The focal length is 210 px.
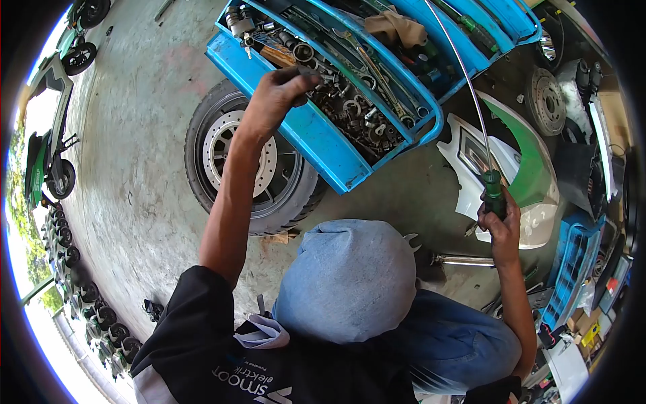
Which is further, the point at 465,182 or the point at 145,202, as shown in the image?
the point at 145,202

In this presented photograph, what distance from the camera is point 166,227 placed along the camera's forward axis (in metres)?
0.710

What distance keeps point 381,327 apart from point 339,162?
12.30 inches

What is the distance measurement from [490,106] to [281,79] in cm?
46.3

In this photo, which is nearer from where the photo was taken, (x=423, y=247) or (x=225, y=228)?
(x=225, y=228)

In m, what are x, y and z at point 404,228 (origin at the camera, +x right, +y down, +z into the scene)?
(0.225, 0.079, 0.548)

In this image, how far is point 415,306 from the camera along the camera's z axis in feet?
1.314

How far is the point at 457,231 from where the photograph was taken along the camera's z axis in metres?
0.520

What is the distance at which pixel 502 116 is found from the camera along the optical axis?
31.7 cm

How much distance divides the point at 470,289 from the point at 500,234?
524mm

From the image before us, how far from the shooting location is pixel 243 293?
28.24 inches

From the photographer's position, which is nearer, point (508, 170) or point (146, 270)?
point (508, 170)

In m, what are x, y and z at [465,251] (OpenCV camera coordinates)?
(0.456, 0.163, 0.540)

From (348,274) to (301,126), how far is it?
0.318 metres

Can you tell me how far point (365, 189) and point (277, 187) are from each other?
9.06 inches

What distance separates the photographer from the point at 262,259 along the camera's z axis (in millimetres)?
650

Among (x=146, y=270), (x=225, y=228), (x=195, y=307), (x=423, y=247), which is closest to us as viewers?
(x=195, y=307)

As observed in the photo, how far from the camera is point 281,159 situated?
0.525 metres

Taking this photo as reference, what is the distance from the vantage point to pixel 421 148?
47.5 centimetres

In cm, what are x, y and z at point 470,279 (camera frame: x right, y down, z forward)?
(50.1, 27.2, 54.2)

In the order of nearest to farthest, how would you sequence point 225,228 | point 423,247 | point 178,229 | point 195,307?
point 195,307
point 225,228
point 423,247
point 178,229

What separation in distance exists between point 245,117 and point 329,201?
353 millimetres

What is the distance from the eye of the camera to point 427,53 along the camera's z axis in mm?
361
